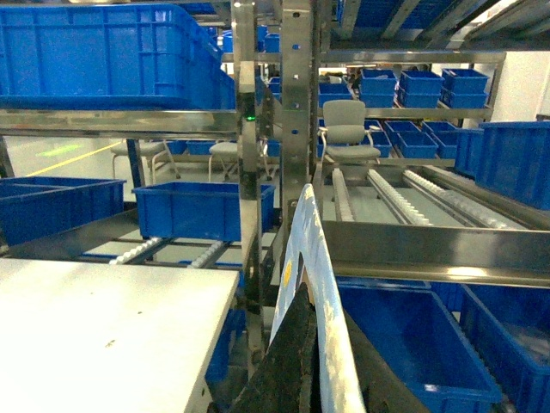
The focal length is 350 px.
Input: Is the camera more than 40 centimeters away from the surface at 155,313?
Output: Yes.
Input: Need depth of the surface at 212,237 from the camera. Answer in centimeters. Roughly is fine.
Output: 116 centimeters.
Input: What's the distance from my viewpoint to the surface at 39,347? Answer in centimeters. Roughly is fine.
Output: 53 centimeters.
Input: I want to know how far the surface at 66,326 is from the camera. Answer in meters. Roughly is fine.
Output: 0.57 meters.
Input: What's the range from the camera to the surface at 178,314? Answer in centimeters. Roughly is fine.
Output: 60 centimeters.
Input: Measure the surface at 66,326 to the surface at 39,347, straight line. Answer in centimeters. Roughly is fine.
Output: 5 centimeters.
